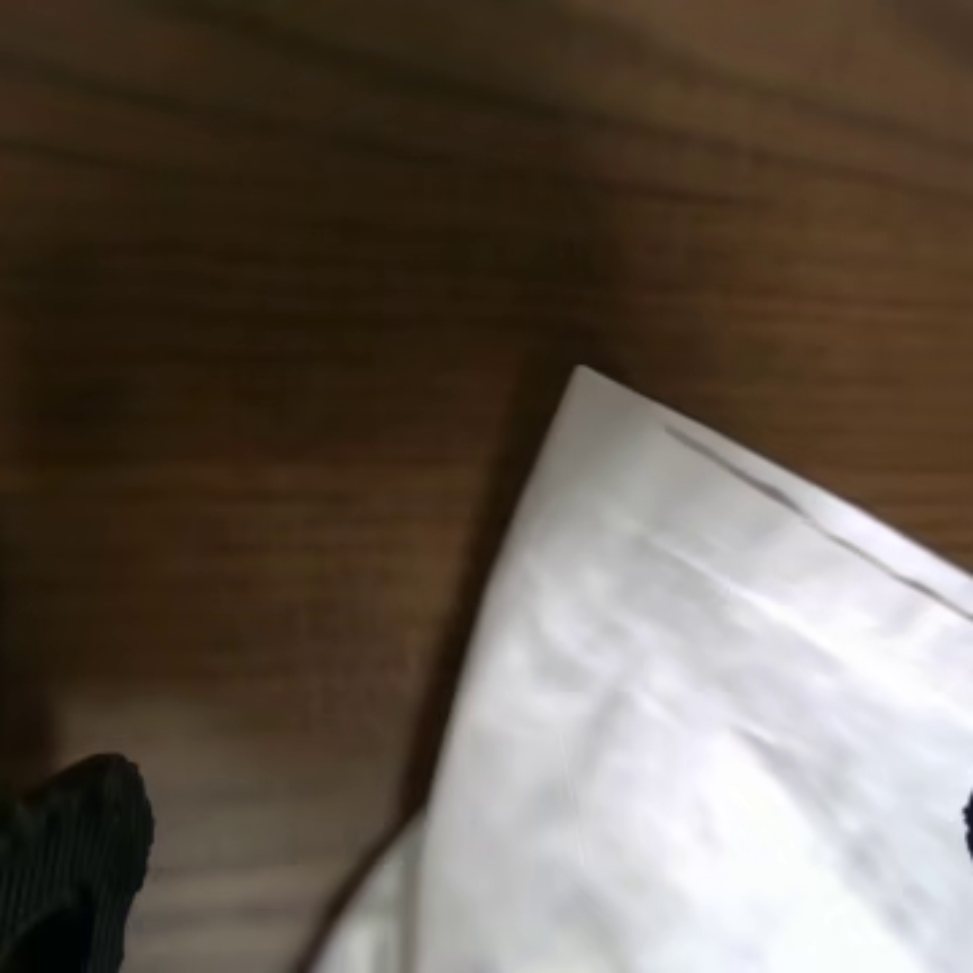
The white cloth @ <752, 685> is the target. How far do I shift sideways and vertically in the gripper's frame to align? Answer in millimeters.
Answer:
39 right; 42 down
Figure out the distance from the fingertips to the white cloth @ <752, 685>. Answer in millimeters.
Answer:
91
